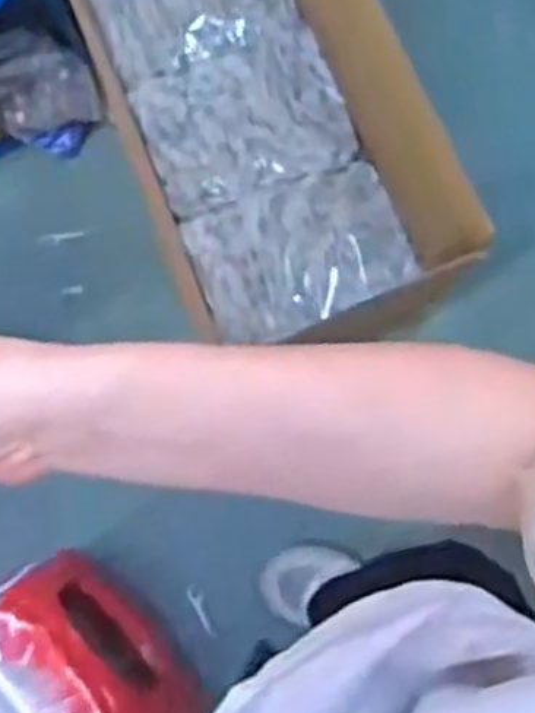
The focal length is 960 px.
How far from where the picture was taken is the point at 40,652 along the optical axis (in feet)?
3.59

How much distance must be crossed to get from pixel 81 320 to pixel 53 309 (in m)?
0.05

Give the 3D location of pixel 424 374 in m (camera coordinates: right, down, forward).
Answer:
(0.062, 0.006, 0.383)

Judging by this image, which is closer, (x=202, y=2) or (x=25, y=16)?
(x=25, y=16)

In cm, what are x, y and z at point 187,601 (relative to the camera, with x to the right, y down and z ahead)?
(-10.2, 31.4, 136.4)

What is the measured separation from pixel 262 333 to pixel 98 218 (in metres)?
0.35

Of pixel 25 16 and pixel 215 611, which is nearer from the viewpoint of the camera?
pixel 25 16

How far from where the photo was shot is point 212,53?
1351 mm

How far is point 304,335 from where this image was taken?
4.233 ft

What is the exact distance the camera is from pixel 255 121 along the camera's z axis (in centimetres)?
134.1

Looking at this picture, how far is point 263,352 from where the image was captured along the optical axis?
1.230 feet

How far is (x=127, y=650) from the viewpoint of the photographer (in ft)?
4.06

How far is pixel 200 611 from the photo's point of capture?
137.3 cm

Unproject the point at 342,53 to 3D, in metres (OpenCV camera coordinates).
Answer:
(0.098, -0.396, 1.207)

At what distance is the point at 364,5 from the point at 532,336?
30.20 inches

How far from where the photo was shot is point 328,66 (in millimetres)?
1318

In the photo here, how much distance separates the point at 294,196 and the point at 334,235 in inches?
3.24

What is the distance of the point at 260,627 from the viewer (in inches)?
52.75

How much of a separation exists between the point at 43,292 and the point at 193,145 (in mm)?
341

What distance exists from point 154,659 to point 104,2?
88.3cm
